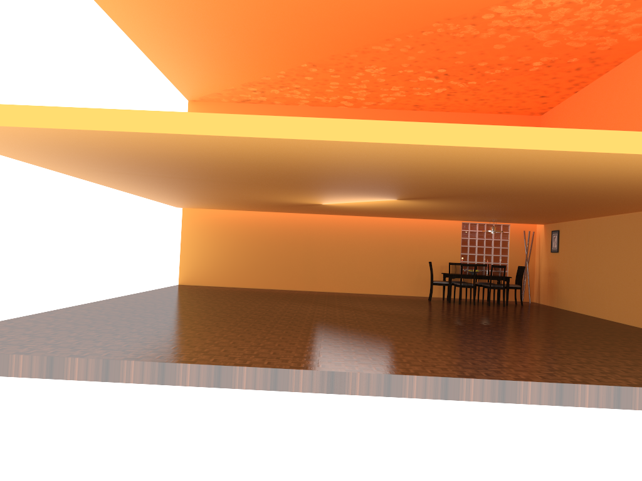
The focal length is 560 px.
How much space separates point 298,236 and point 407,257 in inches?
99.0

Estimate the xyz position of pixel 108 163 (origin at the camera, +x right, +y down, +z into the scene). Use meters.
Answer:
(-2.26, -0.82, 5.93)

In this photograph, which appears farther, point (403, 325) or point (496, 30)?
point (496, 30)

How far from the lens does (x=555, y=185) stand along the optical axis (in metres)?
5.97

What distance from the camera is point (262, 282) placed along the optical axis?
12543 mm

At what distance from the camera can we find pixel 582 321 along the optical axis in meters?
8.64

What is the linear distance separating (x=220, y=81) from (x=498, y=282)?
23.0ft

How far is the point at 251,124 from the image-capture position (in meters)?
4.17

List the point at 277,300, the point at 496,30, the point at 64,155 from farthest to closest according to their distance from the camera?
1. the point at 277,300
2. the point at 496,30
3. the point at 64,155

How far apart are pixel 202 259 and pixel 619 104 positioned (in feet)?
28.6

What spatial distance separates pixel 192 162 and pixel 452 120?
8.41 m

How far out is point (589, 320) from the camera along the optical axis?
8793mm

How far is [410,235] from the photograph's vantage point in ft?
41.0

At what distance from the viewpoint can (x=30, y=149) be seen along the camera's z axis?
5.26 m

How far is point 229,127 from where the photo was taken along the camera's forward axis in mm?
4169

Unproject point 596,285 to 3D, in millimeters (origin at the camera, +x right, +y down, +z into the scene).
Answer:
(4727, 769, 9537)

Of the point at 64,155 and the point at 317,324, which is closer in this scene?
the point at 64,155

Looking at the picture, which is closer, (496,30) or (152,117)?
(152,117)

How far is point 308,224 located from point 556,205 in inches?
230

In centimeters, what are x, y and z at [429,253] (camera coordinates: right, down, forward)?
(244, 30, 1249)

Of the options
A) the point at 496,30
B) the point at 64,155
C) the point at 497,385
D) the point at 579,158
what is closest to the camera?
the point at 497,385

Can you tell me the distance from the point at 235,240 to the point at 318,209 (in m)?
2.67

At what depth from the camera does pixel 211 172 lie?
623 cm
